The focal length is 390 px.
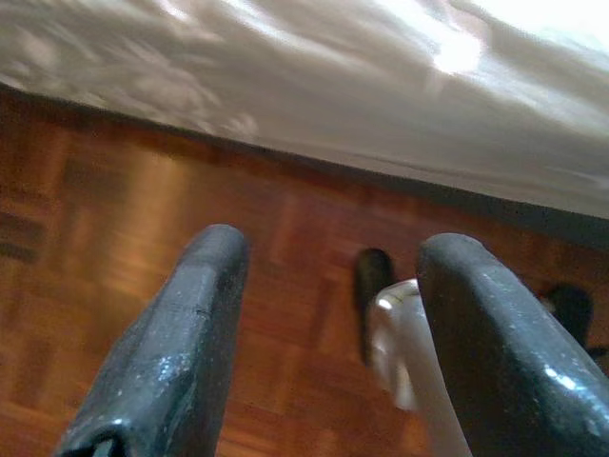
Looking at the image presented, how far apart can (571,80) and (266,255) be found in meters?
0.535

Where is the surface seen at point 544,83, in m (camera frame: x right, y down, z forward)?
(0.157, -0.097, 0.251)

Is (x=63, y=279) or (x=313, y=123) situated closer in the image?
(x=313, y=123)

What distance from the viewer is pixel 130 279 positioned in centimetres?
73.7

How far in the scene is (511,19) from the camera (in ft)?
0.805

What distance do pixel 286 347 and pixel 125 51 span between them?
1.772 ft

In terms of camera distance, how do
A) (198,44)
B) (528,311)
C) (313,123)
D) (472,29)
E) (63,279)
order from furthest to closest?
(63,279) → (313,123) → (198,44) → (472,29) → (528,311)

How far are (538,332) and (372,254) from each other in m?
0.616

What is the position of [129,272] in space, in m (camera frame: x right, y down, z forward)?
(-0.341, 0.083, 0.738)

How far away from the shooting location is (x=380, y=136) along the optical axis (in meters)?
0.318

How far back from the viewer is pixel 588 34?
241 millimetres

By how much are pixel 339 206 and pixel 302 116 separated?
36.5 cm

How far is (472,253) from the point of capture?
0.084m

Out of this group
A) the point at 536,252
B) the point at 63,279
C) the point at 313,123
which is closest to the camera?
the point at 313,123

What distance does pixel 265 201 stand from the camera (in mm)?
699

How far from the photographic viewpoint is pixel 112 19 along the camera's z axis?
0.296 meters

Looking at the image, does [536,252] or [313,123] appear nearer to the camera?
[313,123]

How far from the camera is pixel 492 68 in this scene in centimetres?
25.4

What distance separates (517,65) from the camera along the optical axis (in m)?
0.250

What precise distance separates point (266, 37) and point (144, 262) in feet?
1.882

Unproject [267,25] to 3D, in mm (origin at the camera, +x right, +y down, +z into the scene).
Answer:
(-28, -146, 272)

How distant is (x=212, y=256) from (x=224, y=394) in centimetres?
2.8

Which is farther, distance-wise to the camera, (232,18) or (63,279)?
(63,279)
